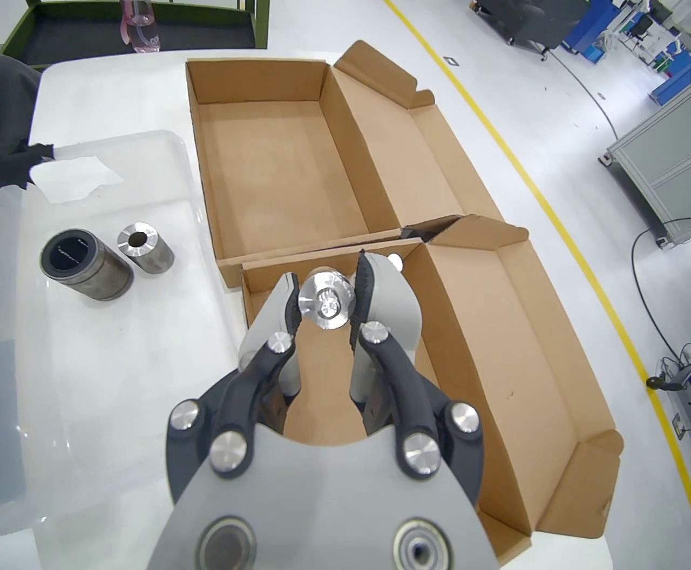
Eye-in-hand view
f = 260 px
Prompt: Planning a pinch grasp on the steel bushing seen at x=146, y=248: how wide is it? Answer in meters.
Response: I'd say 0.037 meters.

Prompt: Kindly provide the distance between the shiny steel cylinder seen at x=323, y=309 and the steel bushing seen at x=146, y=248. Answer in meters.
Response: Close to 0.242 meters.

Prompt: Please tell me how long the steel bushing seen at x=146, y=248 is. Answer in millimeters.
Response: Somewhere around 62 millimeters.

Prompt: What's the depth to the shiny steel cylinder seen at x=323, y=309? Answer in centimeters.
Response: 11.5 centimeters from the camera.

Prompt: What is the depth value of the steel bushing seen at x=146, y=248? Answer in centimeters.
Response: Around 25.9 centimeters.

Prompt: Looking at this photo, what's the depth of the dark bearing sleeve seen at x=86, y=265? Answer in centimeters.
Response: Approximately 22.1 centimeters.

